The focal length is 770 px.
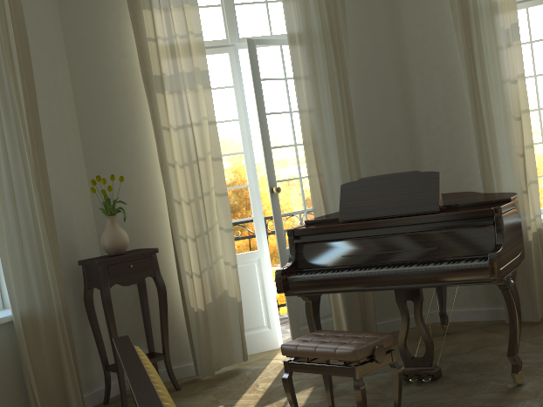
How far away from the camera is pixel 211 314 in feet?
20.6

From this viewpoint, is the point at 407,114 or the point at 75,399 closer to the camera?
the point at 75,399

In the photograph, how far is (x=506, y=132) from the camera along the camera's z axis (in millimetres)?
6225

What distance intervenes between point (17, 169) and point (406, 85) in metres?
3.36

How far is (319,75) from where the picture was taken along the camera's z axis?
21.3 feet

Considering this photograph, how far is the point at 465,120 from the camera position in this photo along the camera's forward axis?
662cm

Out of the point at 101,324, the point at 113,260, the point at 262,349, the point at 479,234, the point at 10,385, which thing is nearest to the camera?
the point at 479,234

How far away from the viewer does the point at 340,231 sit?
517 centimetres

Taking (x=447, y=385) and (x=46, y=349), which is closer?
(x=447, y=385)

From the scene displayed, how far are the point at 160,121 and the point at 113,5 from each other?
0.98 metres

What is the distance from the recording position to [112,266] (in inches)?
226

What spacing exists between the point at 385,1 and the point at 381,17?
0.15m

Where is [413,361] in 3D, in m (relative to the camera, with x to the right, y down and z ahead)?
(0.98, 1.09, 5.26)

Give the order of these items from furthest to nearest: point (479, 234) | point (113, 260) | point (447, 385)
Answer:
point (113, 260), point (447, 385), point (479, 234)

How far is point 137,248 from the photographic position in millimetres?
6294

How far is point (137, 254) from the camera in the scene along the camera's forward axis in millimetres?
5845

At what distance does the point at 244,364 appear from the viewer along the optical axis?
256 inches

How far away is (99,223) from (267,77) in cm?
186

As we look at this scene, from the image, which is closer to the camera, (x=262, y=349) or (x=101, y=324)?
(x=101, y=324)

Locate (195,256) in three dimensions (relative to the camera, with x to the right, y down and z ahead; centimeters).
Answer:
(-60, 42, 619)

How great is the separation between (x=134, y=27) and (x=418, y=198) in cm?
266

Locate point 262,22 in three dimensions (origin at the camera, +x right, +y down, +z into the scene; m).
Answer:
(-0.08, -1.59, 6.88)

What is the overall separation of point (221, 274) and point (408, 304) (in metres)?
1.74
